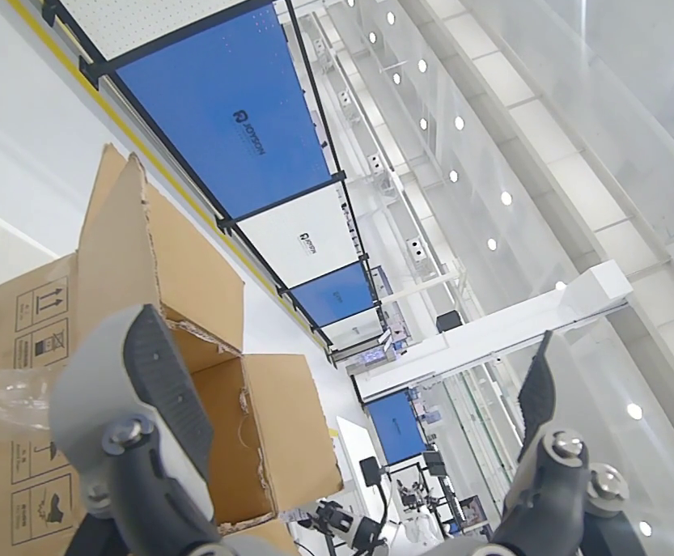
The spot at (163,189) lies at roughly 102.3 inches from the camera.
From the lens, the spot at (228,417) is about 21.1 inches away.
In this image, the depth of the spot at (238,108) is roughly 104.2 inches.
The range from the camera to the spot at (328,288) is 196.1 inches.
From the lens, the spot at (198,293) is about 19.4 inches away.
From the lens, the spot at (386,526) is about 23.6 inches away.
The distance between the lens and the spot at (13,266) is 17.9 inches.
